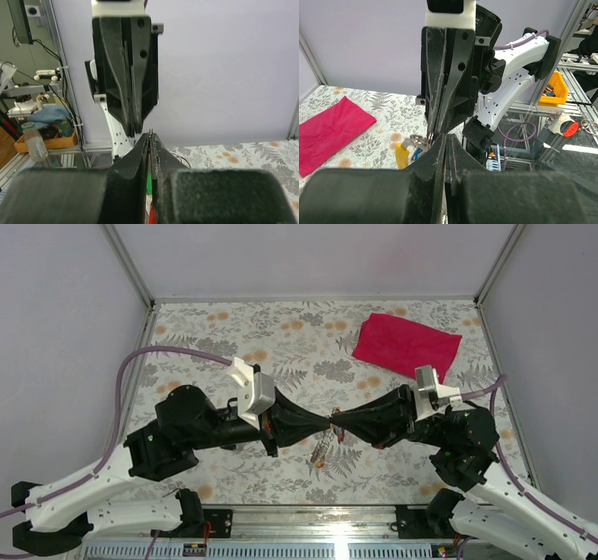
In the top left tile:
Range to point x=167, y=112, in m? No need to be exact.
Measured from the camera, point x=167, y=112 is 0.84 metres away.
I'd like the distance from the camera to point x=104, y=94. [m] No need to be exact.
Measured from the camera, point x=104, y=94 is 0.22 metres away.
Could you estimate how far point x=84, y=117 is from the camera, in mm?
In this image, the depth of point x=84, y=117 is roughly 836 millimetres.
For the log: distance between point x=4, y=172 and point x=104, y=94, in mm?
Between point x=4, y=172 and point x=104, y=94, the distance is 791 millimetres.
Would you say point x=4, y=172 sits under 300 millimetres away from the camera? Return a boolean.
False
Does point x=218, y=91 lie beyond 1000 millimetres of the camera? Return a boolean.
False
